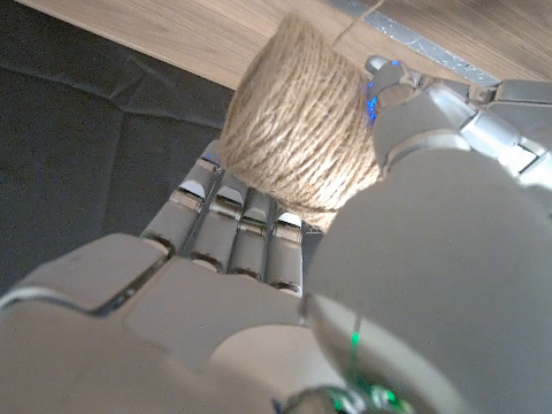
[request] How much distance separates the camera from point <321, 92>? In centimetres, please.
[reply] 10 centimetres
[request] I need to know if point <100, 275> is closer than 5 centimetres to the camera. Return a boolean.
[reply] False
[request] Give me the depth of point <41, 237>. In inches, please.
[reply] 16 inches
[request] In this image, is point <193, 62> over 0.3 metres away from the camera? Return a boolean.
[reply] True
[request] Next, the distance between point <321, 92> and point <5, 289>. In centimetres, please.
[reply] 59 centimetres
